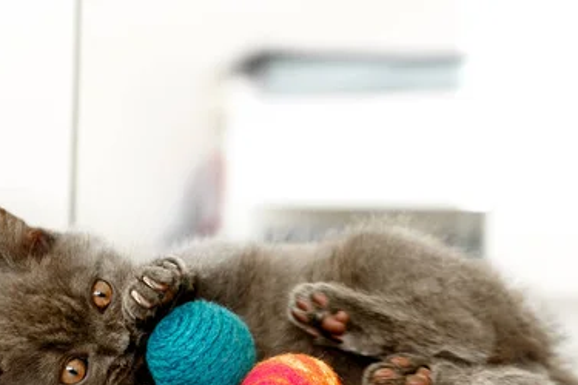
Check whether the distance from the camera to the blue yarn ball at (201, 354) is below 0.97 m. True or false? True.
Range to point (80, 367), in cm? It's roughly 67.8 cm from the lens.
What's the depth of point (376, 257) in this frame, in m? Maybe 0.705 m.
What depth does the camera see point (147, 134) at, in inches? Depth: 38.8 in.
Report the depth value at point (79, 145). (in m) The depth is 0.927 m.
